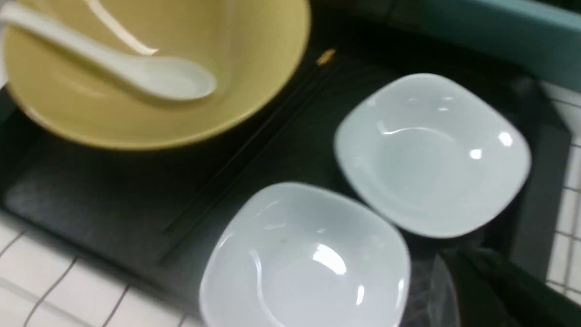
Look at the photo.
Depth to the surface at (468, 241), please. (in m) 0.324 m
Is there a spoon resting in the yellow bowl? Yes, a white spoon.
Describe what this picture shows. A black tray on a white tiled surface holds two small white dishes and a large yellow bowl with a white spoon in it.
Ranking the surface at (361, 33) and the surface at (0, 115) by distance from the camera, which comes out farther? the surface at (361, 33)
At what distance from the camera does the point at (245, 147) appear (m)? 0.374 m
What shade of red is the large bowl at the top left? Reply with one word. Yellow
